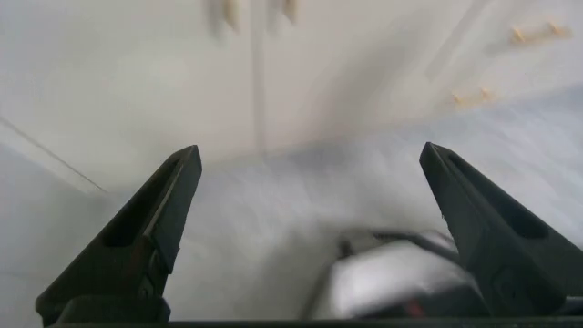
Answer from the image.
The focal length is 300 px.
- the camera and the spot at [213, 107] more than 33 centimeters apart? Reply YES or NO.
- YES
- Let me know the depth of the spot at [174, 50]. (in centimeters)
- 42.7 centimeters
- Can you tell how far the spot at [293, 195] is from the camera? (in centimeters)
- 88.9 centimeters
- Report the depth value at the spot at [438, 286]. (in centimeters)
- 57.5 centimeters
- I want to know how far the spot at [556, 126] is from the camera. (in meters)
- 1.058 meters
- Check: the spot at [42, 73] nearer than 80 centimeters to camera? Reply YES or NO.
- YES
